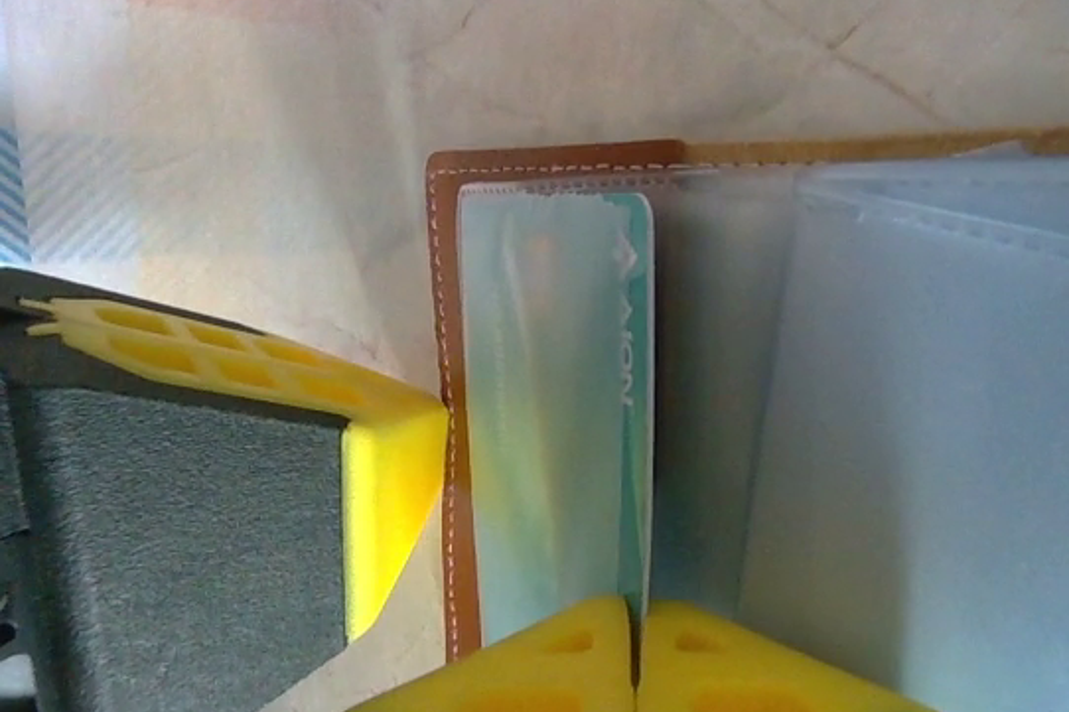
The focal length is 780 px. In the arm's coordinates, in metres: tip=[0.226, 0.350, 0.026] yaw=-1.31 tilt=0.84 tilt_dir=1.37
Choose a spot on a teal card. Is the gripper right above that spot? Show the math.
Teal card: at (553, 438)
Going straight down, the gripper lands at: (702, 607)
Error right in the image ≈ -0.027 m
Error up in the image ≈ 0.019 m
Image right, in the arm's axes = (cos(yaw), sin(yaw)) = (cos(-1.31), sin(-1.31)) = (0.258, -0.966)
Image up, in the arm's axes = (-sin(yaw), cos(yaw)) = (0.966, 0.258)
Move = error right * image right + error up * image up = -0.027 * (0.258, -0.966) + 0.019 * (0.966, 0.258) = (0.011, 0.031) m
Goal = tip + move = (0.226, 0.350) + (0.011, 0.031) = (0.237, 0.381) m
Length of the move = sqrt(0.011^2 + 0.031^2) = 0.033 m
Lined up (within 0.02 m)? 0.033 >= 0.02, so no
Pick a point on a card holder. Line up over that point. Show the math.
Card holder: at (565, 160)
Going straight down, the gripper lands at: (702, 607)
Error right in the image ≈ -0.025 m
Error up in the image ≈ 0.059 m
Image right, in the arm's axes = (cos(yaw), sin(yaw)) = (cos(-1.31), sin(-1.31)) = (0.258, -0.966)
Image up, in the arm's axes = (-sin(yaw), cos(yaw)) = (0.966, 0.258)
Move = error right * image right + error up * image up = -0.025 * (0.258, -0.966) + 0.059 * (0.966, 0.258) = (0.051, 0.039) m
Goal = tip + move = (0.226, 0.350) + (0.051, 0.039) = (0.277, 0.389) m
Length of the move = sqrt(0.051^2 + 0.039^2) = 0.064 m
Already lined up (within 0.02 m)? 0.064 >= 0.02, so no
